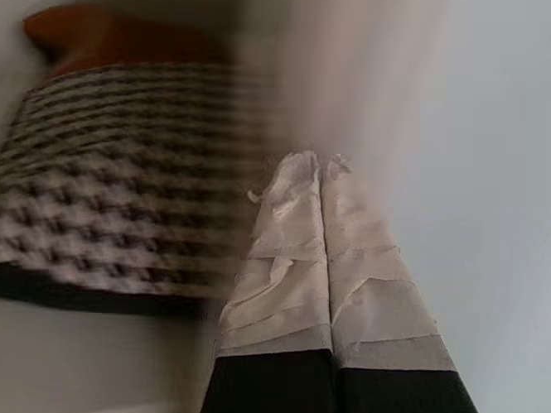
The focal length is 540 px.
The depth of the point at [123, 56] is 569 millimetres.
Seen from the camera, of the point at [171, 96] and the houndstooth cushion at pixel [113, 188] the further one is the point at [171, 96].
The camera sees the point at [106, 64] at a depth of 545 millimetres.
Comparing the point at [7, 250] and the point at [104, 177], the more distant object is the point at [104, 177].
